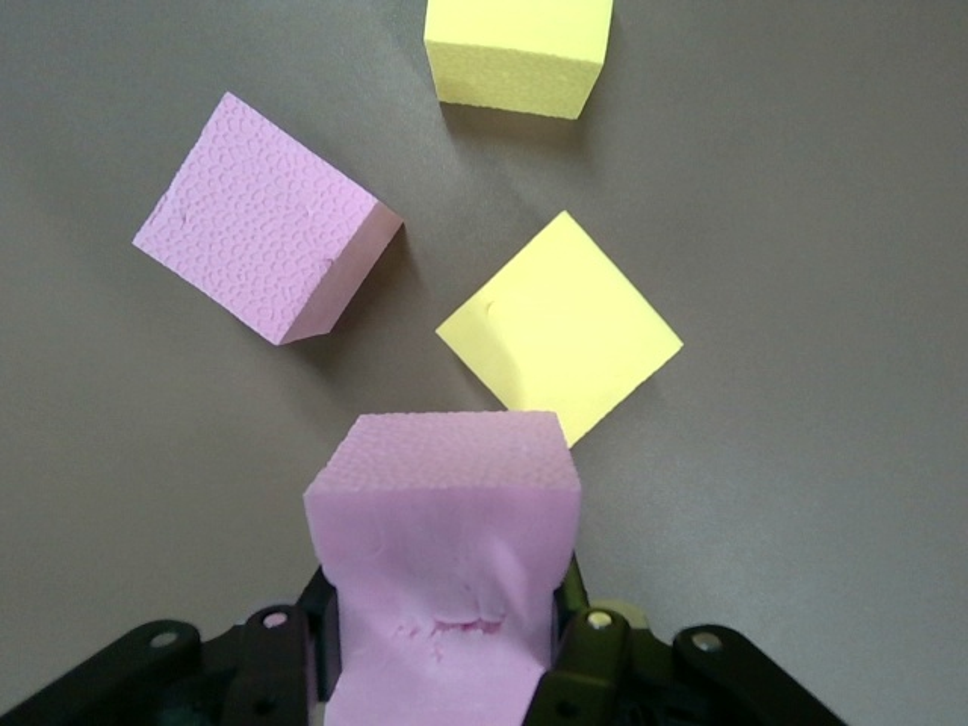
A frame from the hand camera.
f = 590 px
[request] Once the picture is given a quarter turn to the left, is the pink block seen at <277, 235> positioned lower or higher than the yellow block seen at <560, 333>?
[reply] lower
[request] A bar sliding in from the left side of the image would reach which one last, the yellow block seen at <560, 333> or the pink block seen at <277, 235>?
[reply] the yellow block
